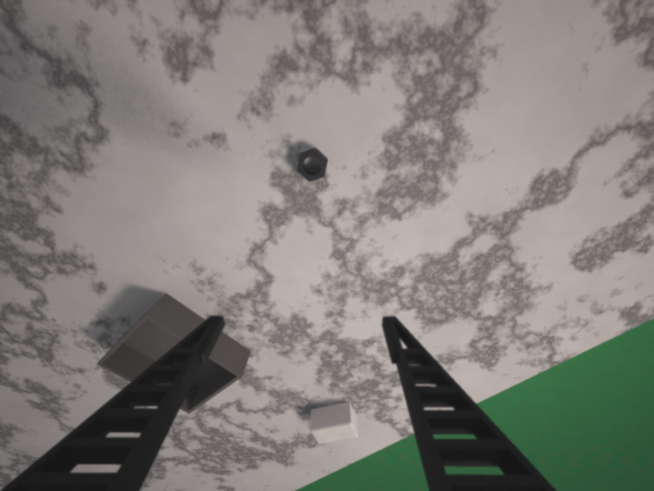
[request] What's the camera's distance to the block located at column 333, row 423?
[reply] Roughly 28.9 cm from the viewpoint.
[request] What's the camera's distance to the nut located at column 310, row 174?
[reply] Roughly 18.2 cm from the viewpoint.
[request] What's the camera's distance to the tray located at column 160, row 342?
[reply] Roughly 26.2 cm from the viewpoint.
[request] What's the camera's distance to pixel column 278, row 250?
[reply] Roughly 21.7 cm from the viewpoint.
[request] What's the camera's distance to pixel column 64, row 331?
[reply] Roughly 26.0 cm from the viewpoint.
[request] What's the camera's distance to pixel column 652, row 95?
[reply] Roughly 16.5 cm from the viewpoint.
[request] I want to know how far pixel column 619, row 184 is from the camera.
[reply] Somewhere near 19.1 cm.
